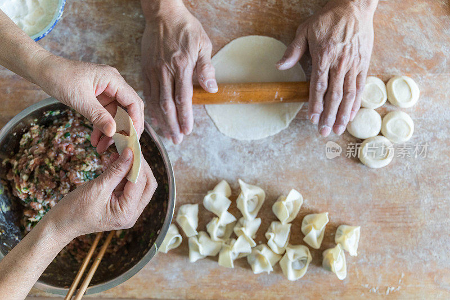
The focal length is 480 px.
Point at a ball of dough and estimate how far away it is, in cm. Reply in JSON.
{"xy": [403, 92], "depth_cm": 67.9}
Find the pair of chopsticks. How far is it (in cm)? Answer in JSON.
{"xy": [91, 268], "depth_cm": 58.3}
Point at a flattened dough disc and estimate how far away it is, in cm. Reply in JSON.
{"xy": [253, 70], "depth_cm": 69.5}
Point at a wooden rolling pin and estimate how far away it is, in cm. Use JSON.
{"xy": [253, 93], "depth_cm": 66.1}
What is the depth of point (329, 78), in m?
0.66
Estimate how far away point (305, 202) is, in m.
0.69
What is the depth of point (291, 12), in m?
0.70
